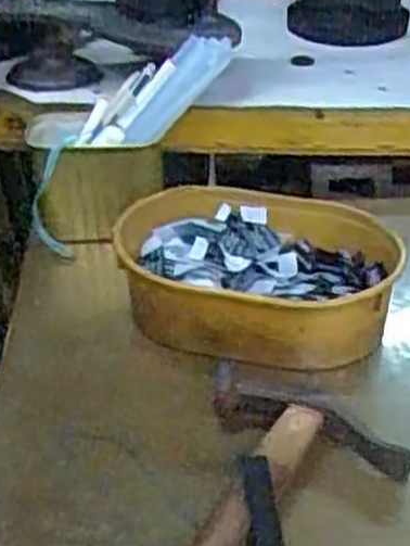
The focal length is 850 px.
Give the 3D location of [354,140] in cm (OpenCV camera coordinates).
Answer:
(12.9, -11.2, 74.7)

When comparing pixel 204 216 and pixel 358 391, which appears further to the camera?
pixel 204 216

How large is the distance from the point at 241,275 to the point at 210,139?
244mm

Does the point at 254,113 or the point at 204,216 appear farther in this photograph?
the point at 254,113

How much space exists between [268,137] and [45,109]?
18.9 cm

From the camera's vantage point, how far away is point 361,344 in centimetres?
53.3

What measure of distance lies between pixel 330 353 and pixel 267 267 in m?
0.082

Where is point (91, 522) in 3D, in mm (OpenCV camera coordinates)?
(-61, 134, 450)

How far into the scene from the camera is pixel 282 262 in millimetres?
590

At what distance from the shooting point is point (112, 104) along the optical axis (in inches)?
27.18

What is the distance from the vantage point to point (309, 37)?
34.29 inches

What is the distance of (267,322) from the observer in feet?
1.746

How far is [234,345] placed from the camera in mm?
556

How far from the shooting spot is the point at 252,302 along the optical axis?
0.526 metres

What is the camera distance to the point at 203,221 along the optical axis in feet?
2.007

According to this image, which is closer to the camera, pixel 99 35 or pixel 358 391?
pixel 358 391

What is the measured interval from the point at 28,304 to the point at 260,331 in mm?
240

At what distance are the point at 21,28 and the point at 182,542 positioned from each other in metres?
0.518

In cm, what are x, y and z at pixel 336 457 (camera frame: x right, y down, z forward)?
(7.5, 10.4, 47.2)

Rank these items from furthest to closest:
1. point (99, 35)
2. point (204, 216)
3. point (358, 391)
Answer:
1. point (99, 35)
2. point (204, 216)
3. point (358, 391)

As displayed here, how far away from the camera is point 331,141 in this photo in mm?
753

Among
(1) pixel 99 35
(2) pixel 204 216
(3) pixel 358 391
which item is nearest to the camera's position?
(3) pixel 358 391

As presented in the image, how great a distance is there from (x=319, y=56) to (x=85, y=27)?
242 millimetres
